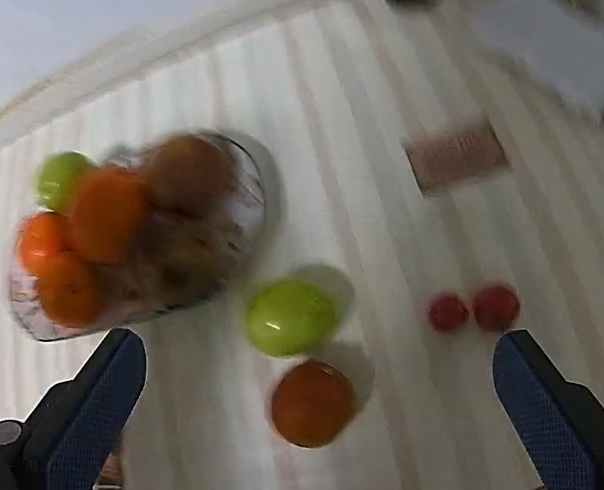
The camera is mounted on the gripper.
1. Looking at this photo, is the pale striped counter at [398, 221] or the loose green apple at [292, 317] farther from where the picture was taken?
The pale striped counter.
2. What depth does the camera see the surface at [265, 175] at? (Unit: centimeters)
39.1 cm.
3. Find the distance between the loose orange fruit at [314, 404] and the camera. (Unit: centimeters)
27.0 cm.
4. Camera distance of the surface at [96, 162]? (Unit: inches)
18.0 in.
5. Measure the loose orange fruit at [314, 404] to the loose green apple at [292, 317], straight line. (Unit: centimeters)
5.8 cm.
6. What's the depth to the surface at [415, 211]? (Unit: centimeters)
34.4 cm.
